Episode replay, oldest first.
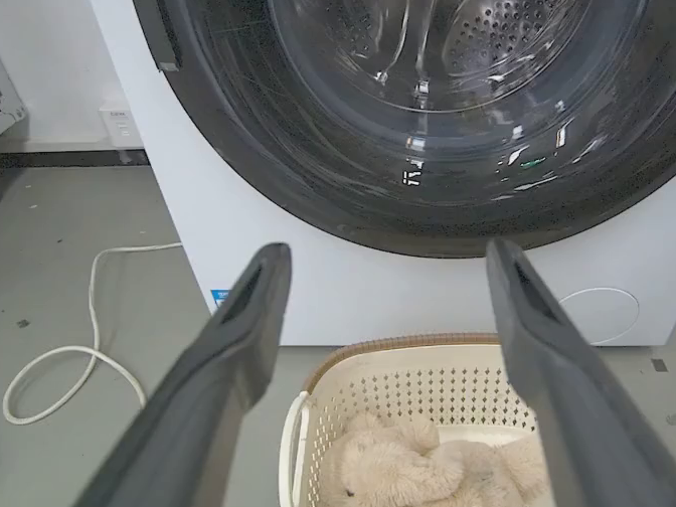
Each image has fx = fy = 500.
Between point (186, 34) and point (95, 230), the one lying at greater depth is point (95, 230).
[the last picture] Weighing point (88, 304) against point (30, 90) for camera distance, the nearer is point (88, 304).
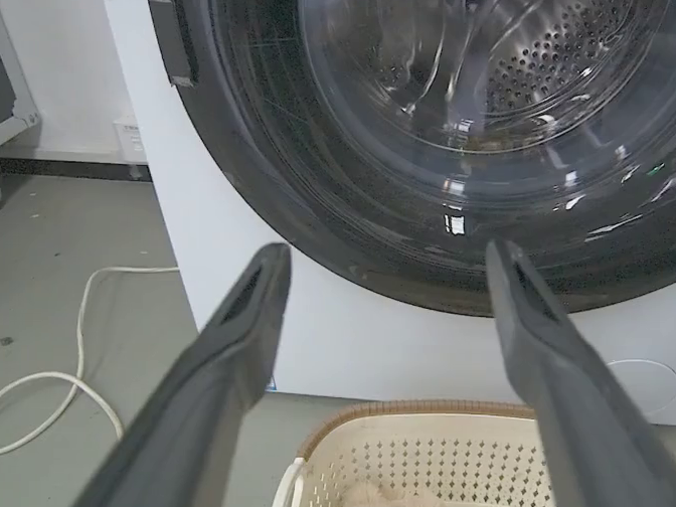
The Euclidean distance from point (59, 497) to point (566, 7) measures 708 mm.
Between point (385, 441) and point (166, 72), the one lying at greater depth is point (385, 441).
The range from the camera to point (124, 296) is 855 mm.
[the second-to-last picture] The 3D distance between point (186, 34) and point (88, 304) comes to 602 mm.
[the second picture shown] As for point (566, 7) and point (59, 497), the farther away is point (59, 497).
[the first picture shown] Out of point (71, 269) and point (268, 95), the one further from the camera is point (71, 269).
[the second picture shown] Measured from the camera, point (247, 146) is 391 mm away.
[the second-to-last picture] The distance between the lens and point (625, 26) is 374 mm.
